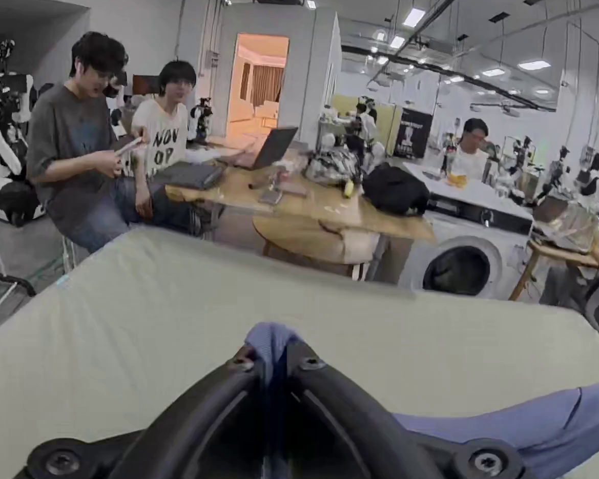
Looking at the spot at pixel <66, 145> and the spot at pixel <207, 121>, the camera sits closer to the spot at pixel <66, 145>.
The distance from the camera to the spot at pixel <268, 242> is 54.6 inches.
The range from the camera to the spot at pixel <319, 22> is 184.3 inches.
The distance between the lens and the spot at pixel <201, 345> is 22.8 inches.
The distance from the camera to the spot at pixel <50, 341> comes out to 17.4 inches.
